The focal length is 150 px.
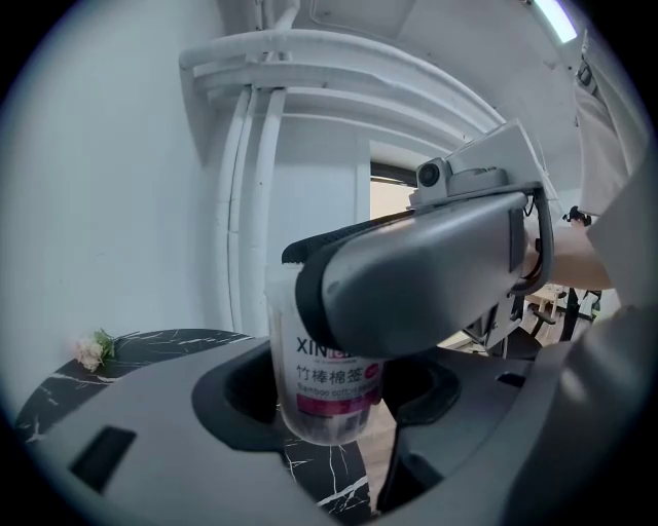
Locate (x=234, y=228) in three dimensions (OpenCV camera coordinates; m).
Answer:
(-0.469, -0.169, 0.706)

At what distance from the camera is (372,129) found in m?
0.965

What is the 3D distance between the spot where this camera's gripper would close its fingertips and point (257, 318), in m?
0.804

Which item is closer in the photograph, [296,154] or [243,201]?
[243,201]

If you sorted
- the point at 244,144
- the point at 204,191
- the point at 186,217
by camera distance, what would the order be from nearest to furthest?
the point at 244,144, the point at 186,217, the point at 204,191

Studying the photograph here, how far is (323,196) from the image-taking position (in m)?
0.990

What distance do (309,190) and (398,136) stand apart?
2.893 ft

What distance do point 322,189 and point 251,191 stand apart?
460 millimetres

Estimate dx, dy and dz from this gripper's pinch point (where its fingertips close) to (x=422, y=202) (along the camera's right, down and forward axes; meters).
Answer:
(0.075, -0.106, 0.011)

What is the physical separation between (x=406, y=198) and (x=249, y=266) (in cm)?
150.6

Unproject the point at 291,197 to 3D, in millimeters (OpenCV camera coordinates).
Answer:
(-240, -422, 961)

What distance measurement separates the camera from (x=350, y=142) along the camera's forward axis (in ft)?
3.155

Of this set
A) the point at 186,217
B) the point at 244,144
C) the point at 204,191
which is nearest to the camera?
the point at 244,144

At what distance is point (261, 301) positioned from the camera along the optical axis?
2.534 feet

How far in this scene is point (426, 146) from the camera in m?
1.036

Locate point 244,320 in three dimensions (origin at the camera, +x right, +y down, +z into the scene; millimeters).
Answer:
(-478, 331, 794)

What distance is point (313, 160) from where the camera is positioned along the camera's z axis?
3.113 feet

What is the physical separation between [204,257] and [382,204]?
152.5cm

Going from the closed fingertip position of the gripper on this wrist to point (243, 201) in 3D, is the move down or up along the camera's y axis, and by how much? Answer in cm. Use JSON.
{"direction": "up", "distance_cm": 37.4}

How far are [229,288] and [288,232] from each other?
48.8 centimetres

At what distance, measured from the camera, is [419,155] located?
104.7 centimetres

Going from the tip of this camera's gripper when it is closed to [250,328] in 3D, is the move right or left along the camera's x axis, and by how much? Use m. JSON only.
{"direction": "left", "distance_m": 0.451}

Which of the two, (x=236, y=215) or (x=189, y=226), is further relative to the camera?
(x=189, y=226)

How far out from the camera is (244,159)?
676 millimetres

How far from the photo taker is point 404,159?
114.9cm

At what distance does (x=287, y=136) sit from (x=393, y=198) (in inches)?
41.94

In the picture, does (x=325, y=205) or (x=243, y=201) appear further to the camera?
(x=325, y=205)
